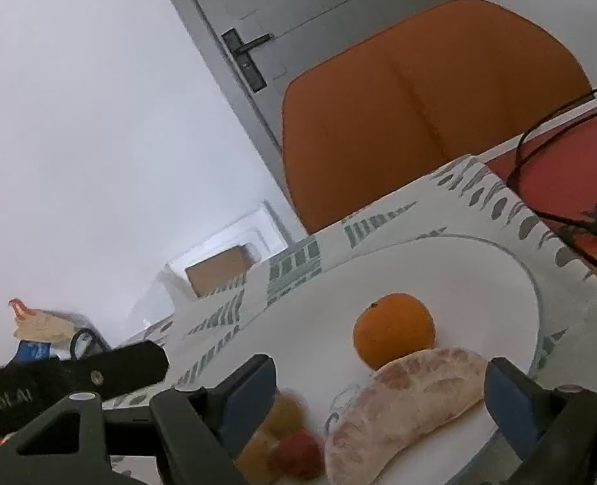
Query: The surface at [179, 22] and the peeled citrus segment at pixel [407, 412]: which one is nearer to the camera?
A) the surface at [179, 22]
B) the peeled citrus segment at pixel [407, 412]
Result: B
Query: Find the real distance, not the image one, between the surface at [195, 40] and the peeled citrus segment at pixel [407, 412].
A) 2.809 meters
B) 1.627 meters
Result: B
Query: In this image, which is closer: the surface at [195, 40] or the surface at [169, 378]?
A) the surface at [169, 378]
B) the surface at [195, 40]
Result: A
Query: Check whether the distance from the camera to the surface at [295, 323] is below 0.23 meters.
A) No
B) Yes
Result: A
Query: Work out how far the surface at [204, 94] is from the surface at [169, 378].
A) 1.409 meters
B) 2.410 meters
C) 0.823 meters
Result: A
